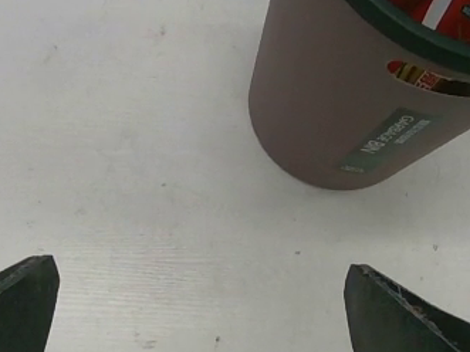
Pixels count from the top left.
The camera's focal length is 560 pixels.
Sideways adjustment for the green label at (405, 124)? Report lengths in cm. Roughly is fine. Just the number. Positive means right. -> 11
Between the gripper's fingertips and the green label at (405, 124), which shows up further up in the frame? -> the green label at (405, 124)
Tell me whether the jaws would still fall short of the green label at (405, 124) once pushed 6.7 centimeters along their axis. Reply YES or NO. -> YES
